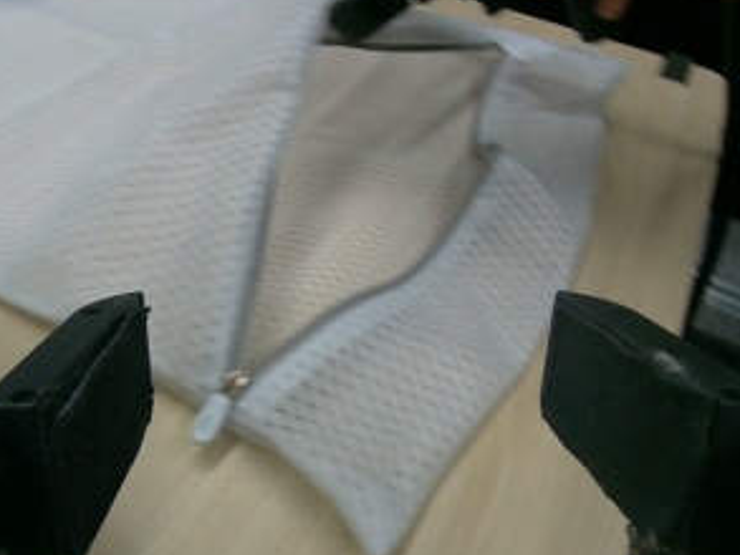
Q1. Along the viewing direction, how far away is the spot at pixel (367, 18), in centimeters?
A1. 28.9 centimeters

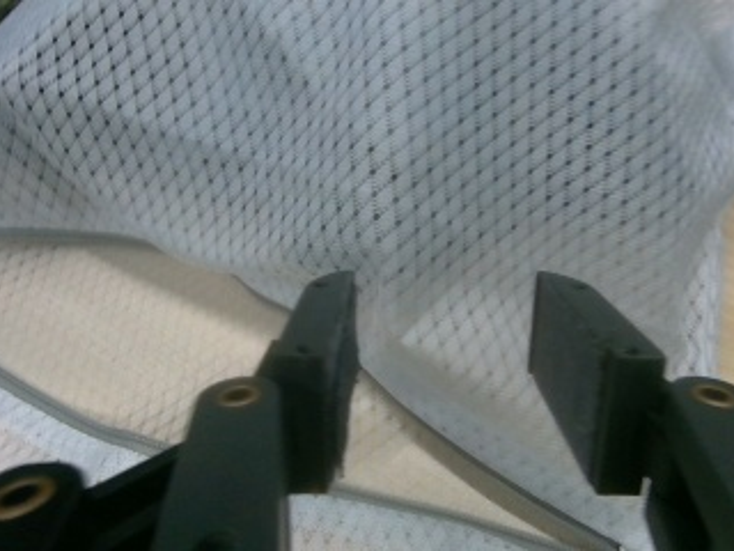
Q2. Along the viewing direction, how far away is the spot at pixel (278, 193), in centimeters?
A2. 18.5 centimeters

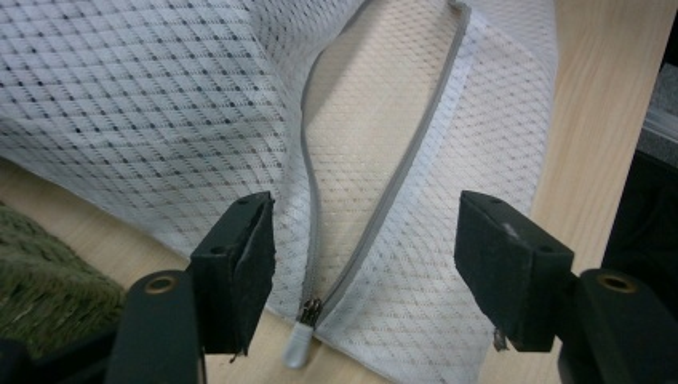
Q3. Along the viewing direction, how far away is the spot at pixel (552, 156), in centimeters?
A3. 20.1 centimeters

